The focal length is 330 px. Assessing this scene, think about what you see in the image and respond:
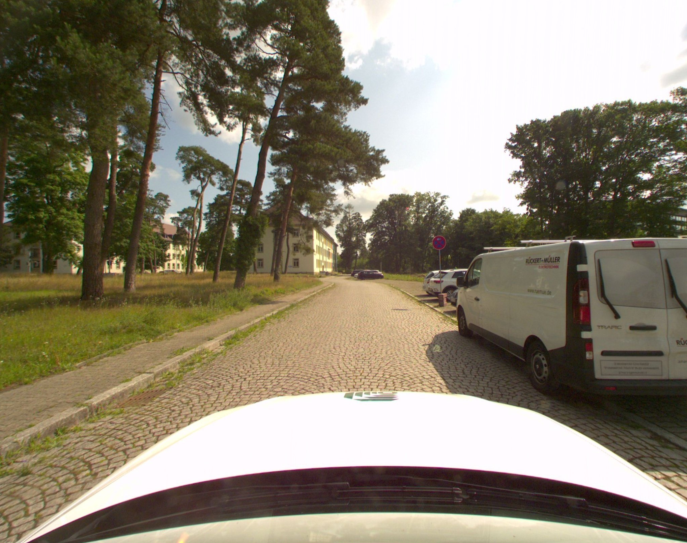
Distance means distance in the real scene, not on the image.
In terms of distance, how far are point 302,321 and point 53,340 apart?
216 inches

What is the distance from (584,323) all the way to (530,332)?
975mm

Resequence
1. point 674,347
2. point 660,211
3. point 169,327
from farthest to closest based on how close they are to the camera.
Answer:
point 660,211, point 169,327, point 674,347

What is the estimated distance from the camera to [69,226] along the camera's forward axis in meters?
41.0

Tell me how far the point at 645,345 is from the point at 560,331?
0.78 meters

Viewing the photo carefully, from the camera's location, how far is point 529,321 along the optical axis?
426 cm

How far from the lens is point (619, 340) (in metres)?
3.30

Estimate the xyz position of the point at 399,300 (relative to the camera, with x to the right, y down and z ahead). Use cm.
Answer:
(290, 145, 1618)

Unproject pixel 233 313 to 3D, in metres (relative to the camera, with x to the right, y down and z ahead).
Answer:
(-3.75, 1.42, 11.65)

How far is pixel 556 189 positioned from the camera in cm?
5008

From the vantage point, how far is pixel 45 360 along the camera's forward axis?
5.56 meters

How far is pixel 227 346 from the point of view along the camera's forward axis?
24.4ft

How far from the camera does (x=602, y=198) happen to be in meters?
45.6

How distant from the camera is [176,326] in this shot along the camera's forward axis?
8580mm

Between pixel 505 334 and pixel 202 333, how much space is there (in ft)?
22.4

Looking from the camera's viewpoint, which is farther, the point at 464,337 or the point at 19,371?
the point at 464,337

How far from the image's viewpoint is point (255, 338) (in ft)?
26.1

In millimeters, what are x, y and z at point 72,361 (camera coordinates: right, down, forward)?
(-4344, 1439, 5652)

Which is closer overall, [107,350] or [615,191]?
[107,350]

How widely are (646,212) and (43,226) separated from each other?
79.8 meters

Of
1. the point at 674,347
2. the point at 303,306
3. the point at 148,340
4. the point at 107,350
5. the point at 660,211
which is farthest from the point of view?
the point at 660,211

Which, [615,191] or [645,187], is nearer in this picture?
[645,187]

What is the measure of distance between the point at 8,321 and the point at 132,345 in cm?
450
